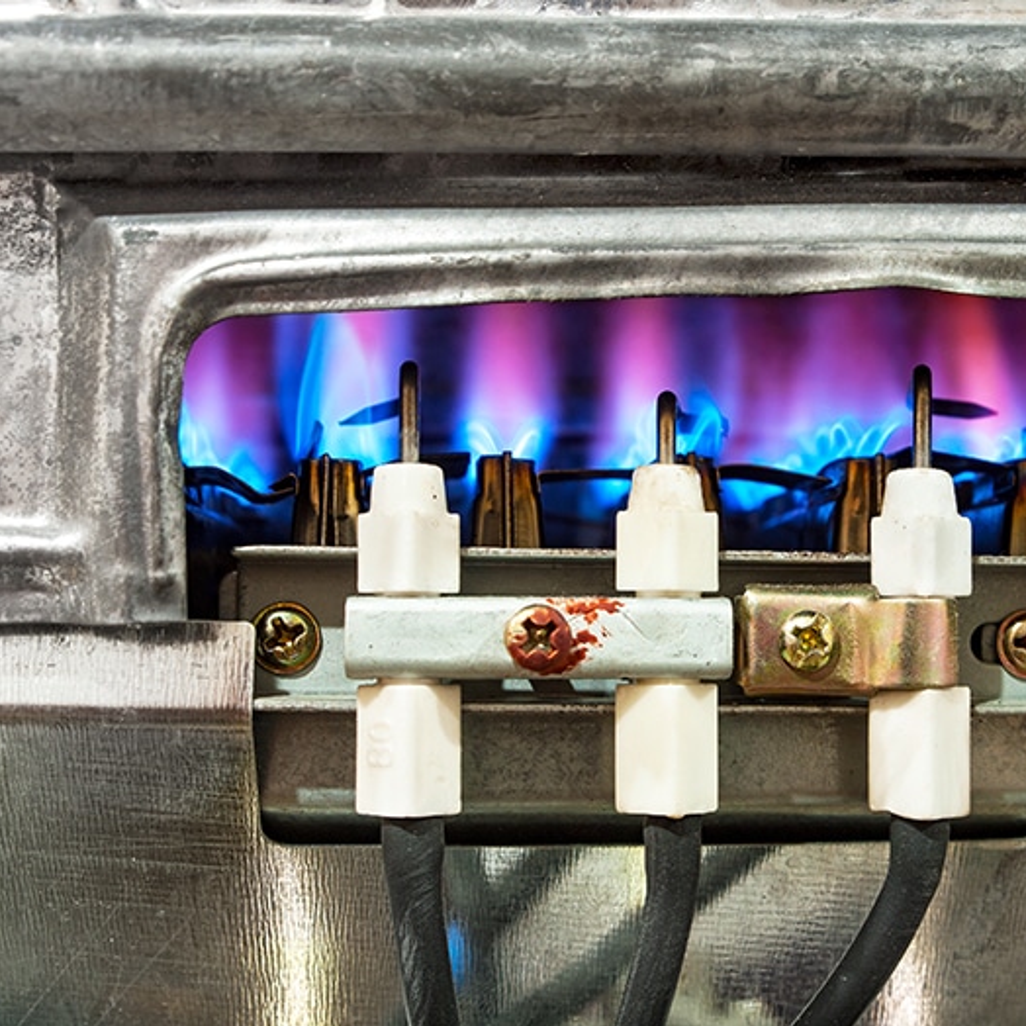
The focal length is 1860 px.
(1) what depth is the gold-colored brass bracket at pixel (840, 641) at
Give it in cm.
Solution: 18.8
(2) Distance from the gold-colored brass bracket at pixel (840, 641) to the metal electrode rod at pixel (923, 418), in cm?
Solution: 2.8
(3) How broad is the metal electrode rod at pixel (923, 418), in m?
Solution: 0.002
